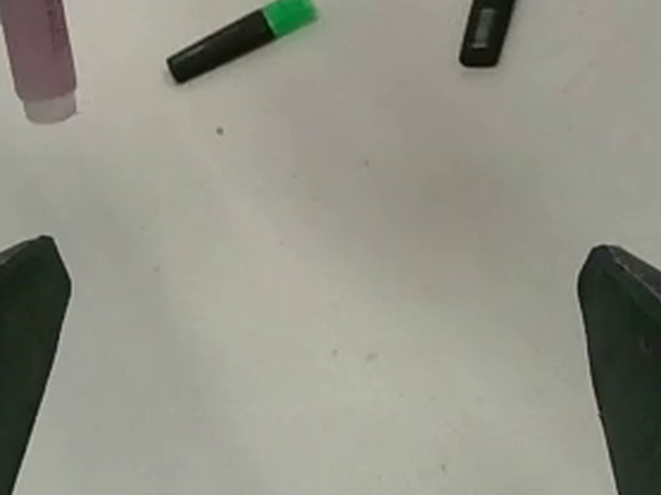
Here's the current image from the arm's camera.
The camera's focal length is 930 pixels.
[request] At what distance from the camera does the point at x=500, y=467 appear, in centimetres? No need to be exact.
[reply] roughly 40 cm
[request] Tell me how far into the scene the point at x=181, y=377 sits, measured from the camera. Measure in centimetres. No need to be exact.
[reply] roughly 48 cm
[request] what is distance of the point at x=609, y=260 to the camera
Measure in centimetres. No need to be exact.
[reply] roughly 14 cm
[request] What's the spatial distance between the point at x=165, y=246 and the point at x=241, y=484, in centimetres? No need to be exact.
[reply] roughly 16 cm
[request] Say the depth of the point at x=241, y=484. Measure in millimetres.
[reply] roughly 432 mm
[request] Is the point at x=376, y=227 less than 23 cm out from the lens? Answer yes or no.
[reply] no
